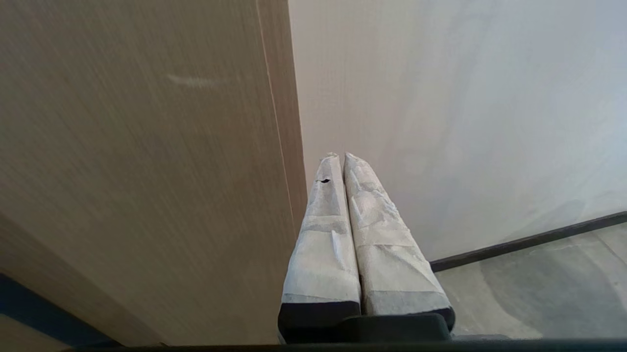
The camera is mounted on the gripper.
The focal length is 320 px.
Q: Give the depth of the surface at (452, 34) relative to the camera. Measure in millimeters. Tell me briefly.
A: Measured from the camera, the surface at (452, 34) is 364 millimeters away.
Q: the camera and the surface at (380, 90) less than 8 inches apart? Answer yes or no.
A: No.
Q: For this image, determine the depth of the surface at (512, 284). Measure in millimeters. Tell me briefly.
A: Seen from the camera, the surface at (512, 284) lies at a depth of 792 millimeters.
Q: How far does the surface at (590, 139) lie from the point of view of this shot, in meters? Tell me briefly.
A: Seen from the camera, the surface at (590, 139) lies at a depth of 0.58 meters.
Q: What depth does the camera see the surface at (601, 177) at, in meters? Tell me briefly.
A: The surface at (601, 177) is at a depth of 0.70 meters.
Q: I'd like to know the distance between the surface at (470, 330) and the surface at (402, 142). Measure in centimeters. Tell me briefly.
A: The real-world distance between the surface at (470, 330) and the surface at (402, 142) is approximately 52 centimeters.
